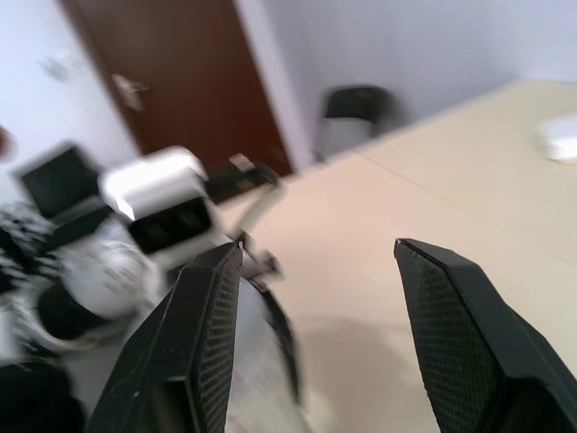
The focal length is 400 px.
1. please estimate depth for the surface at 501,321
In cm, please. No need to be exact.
about 6 cm
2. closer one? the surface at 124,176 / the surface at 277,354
the surface at 277,354
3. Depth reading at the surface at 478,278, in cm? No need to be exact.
about 7 cm
